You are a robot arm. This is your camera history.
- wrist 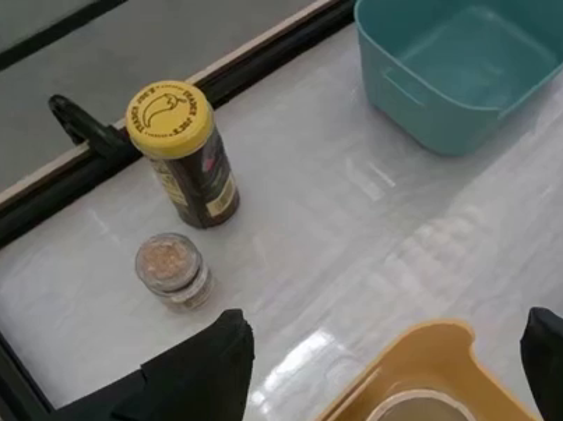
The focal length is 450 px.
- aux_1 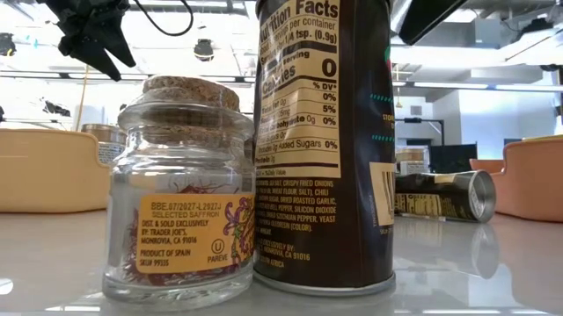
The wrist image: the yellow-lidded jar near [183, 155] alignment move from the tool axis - 10.8 centimetres left, 1.9 centimetres up
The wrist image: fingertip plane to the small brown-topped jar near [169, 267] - 16.9 centimetres
